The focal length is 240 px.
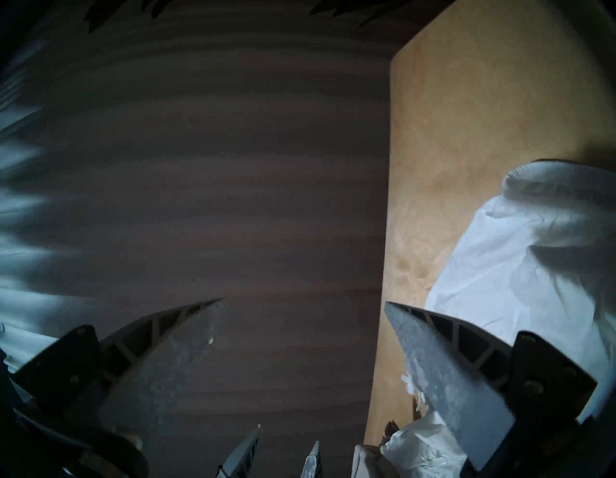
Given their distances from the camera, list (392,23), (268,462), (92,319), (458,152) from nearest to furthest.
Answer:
(458,152) < (392,23) < (92,319) < (268,462)

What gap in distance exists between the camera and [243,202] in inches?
33.03

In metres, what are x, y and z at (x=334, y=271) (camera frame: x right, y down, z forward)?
(0.123, 0.136, 0.949)

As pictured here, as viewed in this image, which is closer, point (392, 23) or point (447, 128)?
point (447, 128)

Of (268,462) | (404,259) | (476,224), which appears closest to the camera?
(476,224)

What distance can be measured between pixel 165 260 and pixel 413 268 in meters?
0.856

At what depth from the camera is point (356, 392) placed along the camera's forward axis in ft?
3.619

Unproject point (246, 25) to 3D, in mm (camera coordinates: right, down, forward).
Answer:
(-203, -748, 708)

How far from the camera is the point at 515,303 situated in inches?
6.25

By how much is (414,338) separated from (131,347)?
0.313 ft

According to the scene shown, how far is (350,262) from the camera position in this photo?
3.120 ft

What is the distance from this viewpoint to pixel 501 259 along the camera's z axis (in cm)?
17.2

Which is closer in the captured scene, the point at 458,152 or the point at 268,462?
the point at 458,152

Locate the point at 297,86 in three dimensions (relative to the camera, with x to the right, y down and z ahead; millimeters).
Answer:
(-26, -530, 779)

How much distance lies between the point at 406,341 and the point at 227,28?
103.9 cm

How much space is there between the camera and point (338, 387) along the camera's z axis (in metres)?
1.079

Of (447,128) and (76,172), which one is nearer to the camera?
(447,128)

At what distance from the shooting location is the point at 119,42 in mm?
645

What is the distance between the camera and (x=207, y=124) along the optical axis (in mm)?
767

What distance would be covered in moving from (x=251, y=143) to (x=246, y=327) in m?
0.715

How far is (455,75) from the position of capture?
21.2cm

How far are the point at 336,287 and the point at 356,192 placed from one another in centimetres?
39.3

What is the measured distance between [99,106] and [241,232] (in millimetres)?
714
